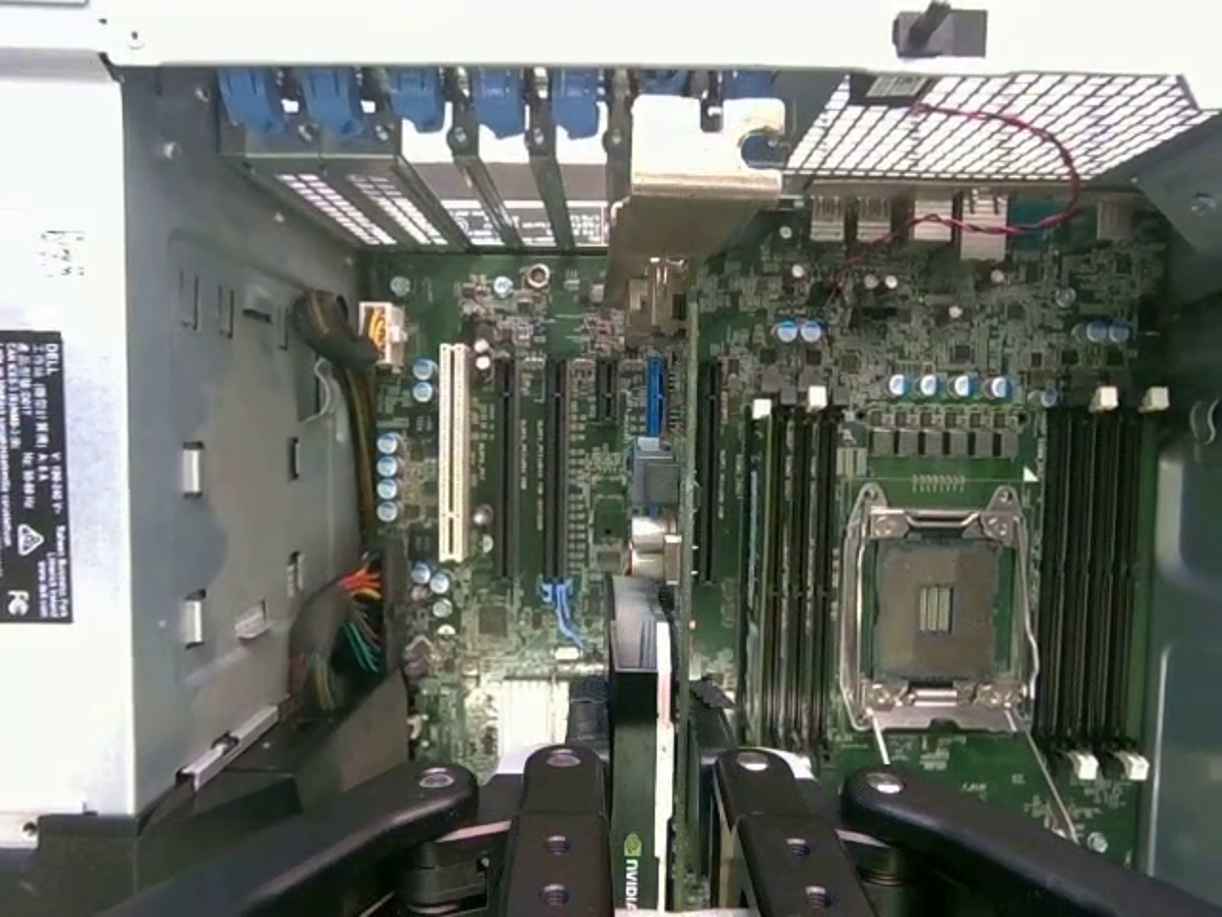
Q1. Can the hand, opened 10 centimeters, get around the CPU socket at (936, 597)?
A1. yep

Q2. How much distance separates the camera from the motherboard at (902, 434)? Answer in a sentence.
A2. The camera is separated from the motherboard at (902, 434) by 30.2 centimeters.

